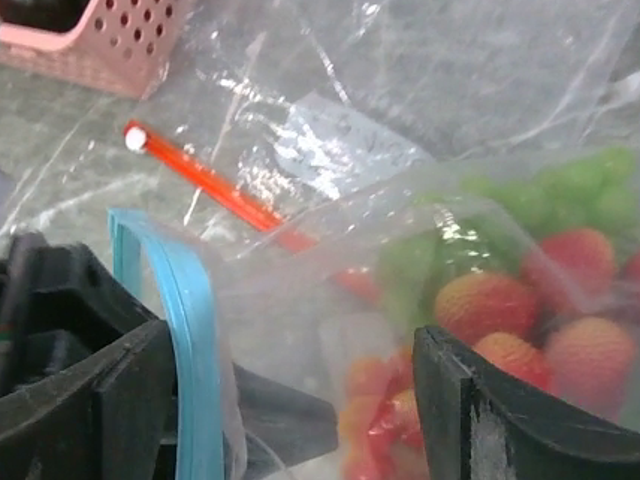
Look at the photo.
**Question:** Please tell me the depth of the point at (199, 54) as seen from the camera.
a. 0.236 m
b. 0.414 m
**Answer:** b.

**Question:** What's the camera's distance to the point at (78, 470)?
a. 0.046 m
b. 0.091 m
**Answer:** b.

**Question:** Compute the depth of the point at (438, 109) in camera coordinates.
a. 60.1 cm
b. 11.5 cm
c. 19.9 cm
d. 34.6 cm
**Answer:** d.

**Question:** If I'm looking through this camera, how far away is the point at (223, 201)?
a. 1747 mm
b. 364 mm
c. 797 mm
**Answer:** b.

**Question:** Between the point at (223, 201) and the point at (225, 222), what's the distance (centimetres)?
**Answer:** 1.3 cm

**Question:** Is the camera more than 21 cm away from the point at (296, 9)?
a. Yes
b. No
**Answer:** a.

